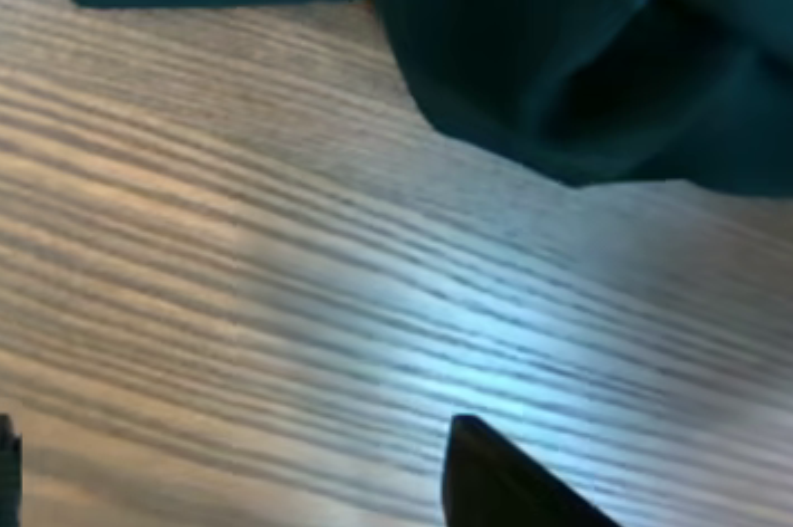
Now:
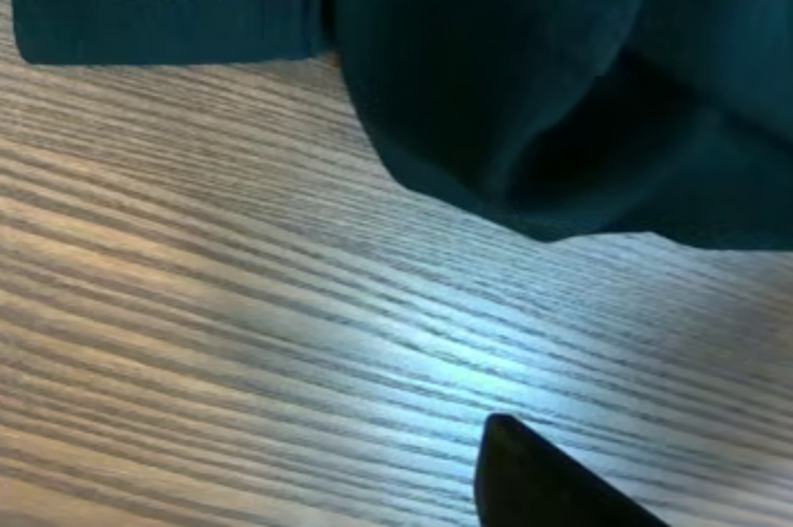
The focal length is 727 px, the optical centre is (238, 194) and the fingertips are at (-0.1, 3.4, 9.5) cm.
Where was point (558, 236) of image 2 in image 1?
[588, 181]
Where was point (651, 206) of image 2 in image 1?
[682, 147]
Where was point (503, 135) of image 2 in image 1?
[538, 71]
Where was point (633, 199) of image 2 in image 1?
[664, 138]
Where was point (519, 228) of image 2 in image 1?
[549, 172]
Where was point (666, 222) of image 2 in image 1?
[698, 167]
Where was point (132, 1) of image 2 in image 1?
out of view
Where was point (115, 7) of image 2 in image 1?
out of view
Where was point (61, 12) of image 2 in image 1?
out of view
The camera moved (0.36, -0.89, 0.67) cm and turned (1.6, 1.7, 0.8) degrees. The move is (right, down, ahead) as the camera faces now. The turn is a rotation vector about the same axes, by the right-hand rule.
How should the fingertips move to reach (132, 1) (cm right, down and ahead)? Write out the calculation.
Same point in image 1: out of view, so can't triangulate
Estimated depth ≈ 15.0 cm
Right of the camera = (x − centre x) × depth / focal length = (132 − 238) × 15.0 / 727 = -2.2 cm
Down from the camera = (y − centre y) × depth / focal length = (1 − 194) × 15.0 / 727 = -4.0 cm
From the fingertips = (right, down, depth) − fingertips = (-2.2, -4.0, 15.0) − (-0.1, 3.4, 9.5) = (-2.1, -7.4, 5.5) cm
Between the fingers? no
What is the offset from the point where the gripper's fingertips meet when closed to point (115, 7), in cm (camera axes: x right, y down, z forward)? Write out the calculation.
Same point in image 1: out of view, so can't triangulate
Estimated depth ≈ 15.1 cm
Right of the camera = (x − centre x) × depth / focal length = (115 − 238) × 15.1 / 727 = -2.6 cm
Down from the camera = (y − centre y) × depth / focal length = (7 − 194) × 15.1 / 727 = -3.9 cm
From the fingertips = (right, down, depth) − fingertips = (-2.6, -3.9, 15.1) − (-0.1, 3.4, 9.5) = (-2.5, -7.3, 5.6) cm
Between the fingers? no
